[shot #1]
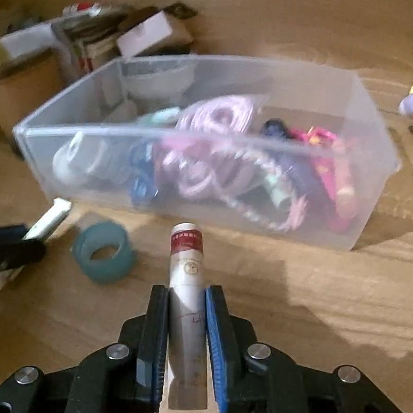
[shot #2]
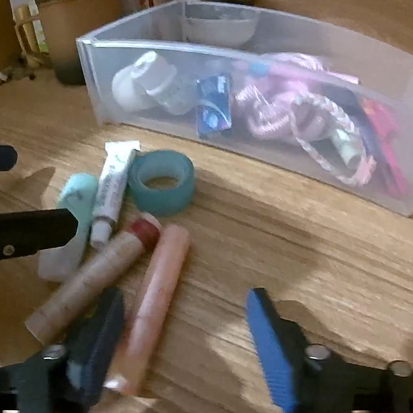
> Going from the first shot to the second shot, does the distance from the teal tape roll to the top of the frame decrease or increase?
Decrease.
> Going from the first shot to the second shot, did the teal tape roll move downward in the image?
No.
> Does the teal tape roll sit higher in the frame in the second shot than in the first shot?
Yes.
